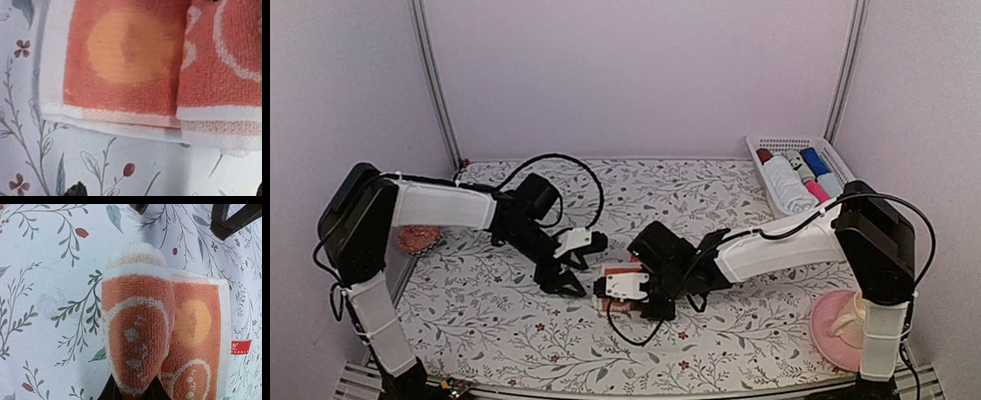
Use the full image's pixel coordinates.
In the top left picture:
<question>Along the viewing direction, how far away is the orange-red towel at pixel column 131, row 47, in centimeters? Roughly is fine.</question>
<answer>13 centimeters</answer>
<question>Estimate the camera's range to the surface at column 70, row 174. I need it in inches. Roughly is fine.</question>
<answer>6 inches</answer>
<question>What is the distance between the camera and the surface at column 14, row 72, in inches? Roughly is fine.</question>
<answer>6 inches</answer>
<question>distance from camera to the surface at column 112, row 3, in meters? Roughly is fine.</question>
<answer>0.13 meters</answer>
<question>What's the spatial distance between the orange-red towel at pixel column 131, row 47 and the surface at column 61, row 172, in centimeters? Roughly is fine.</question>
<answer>8 centimeters</answer>
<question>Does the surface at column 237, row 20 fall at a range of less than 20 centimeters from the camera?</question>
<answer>yes</answer>
